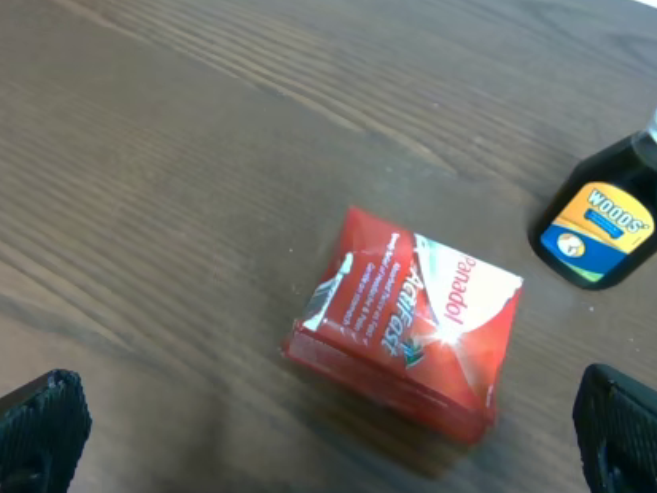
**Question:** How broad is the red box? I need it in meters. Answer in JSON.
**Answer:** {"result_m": 0.077}

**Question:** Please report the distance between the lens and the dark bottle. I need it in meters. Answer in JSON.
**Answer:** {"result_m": 0.235}

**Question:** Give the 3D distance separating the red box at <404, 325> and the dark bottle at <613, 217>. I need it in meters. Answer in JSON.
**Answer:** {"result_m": 0.113}

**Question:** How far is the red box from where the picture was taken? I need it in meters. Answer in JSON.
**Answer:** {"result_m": 0.204}

